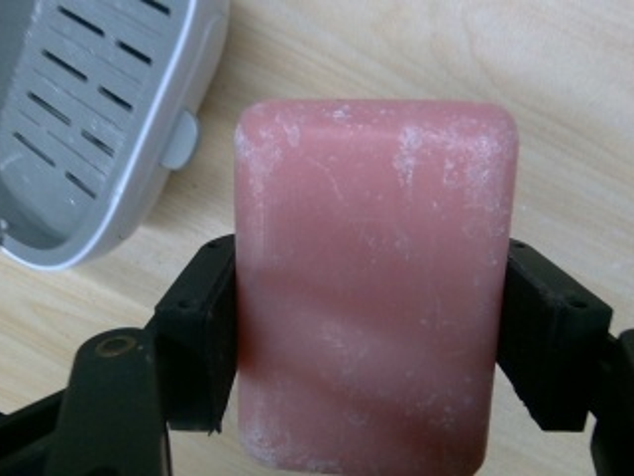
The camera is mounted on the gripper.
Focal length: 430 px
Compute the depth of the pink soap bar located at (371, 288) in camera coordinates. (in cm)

7.3 centimetres

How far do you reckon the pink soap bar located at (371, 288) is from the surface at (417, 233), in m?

0.012 metres

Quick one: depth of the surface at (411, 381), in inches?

3.0 inches

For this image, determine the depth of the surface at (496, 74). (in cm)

16.2 centimetres

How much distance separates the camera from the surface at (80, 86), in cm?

15.5 centimetres

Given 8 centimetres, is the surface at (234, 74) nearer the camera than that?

no

